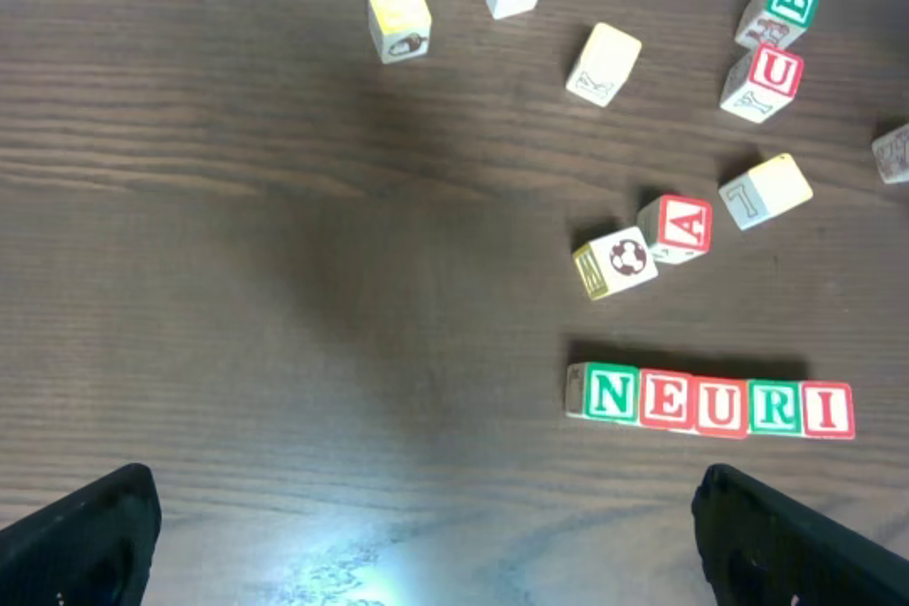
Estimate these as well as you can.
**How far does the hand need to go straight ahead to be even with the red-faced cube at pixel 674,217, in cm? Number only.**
22.5

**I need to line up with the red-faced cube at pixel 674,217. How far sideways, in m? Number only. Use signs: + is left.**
-0.142

